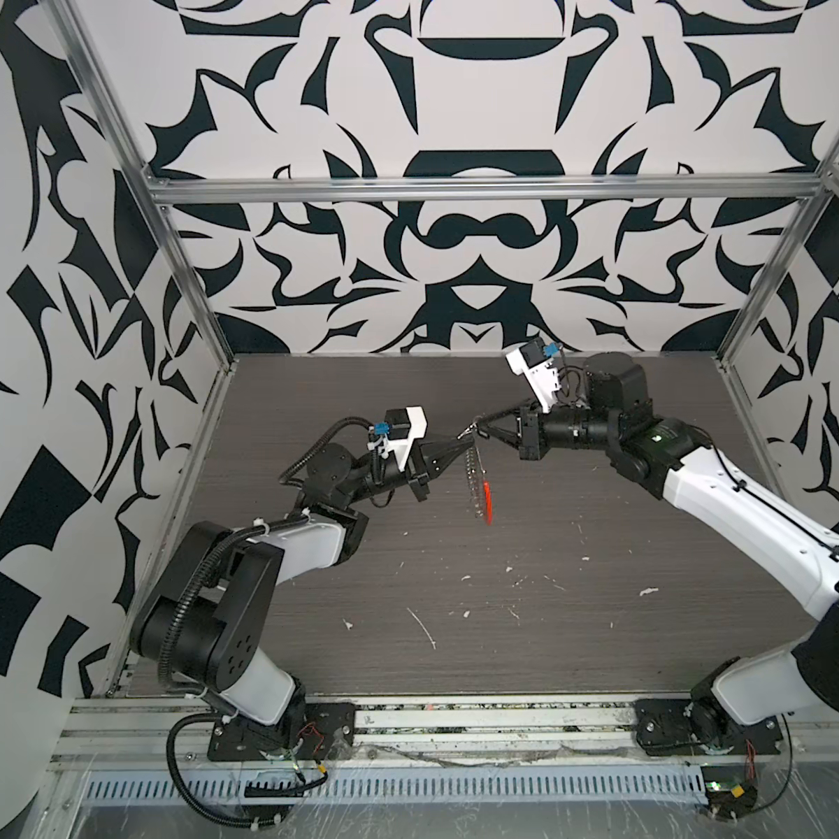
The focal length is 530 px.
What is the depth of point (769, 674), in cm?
55.8
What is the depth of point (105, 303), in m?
0.866
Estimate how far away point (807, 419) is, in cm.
101.2
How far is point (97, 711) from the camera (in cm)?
78.3
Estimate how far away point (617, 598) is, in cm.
88.3
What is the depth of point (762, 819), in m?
0.694
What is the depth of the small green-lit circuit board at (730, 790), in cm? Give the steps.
Real size: about 7.0 cm
Edge pixels: (704, 790), (757, 790)
Apparent size = 757 - 704 = 53 px
Depth = focal length * real size / apparent size = 530 * 7.0 / 53 = 70.0 cm
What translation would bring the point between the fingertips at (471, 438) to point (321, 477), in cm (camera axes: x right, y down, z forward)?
-18.7, 4.2, -9.9
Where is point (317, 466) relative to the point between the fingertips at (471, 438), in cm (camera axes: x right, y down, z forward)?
-19.4, 3.0, -9.4
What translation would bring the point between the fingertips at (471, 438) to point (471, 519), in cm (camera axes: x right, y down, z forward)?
0.7, 16.2, 22.5
